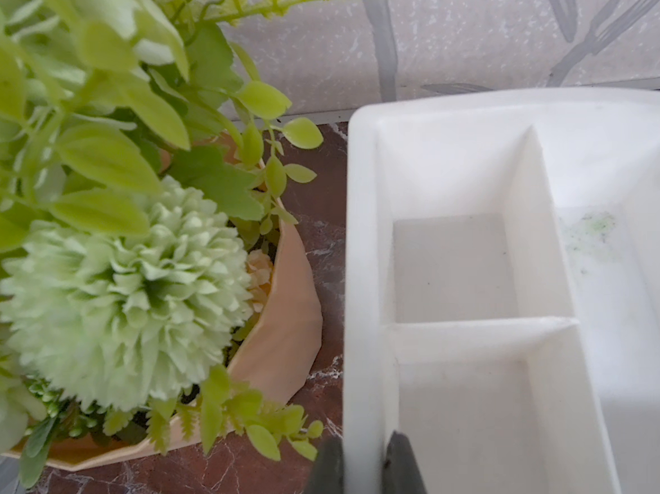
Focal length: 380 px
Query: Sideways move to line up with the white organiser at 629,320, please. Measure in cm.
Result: Probably 10.4 centimeters right.
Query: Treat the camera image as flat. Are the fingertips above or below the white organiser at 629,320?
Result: In the camera image, the fingertips are below the white organiser at 629,320.
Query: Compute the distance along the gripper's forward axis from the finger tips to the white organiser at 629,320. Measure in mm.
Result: 58 millimeters along the approach axis.
